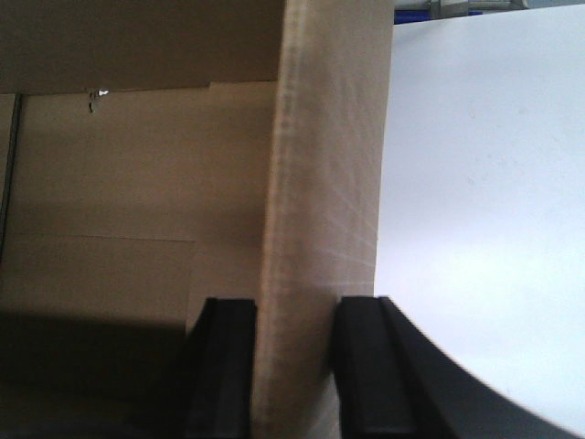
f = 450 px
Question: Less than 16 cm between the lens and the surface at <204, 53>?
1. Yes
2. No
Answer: 2

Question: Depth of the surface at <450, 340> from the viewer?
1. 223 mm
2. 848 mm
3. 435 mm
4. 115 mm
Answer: 3

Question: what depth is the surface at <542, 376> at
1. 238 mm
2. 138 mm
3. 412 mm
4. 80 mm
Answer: 3

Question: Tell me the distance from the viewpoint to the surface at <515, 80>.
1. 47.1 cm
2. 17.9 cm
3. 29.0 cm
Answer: 1

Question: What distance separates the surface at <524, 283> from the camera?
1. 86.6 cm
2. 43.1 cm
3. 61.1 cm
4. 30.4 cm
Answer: 2

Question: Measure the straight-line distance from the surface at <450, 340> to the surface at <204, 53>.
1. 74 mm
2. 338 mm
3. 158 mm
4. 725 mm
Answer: 2

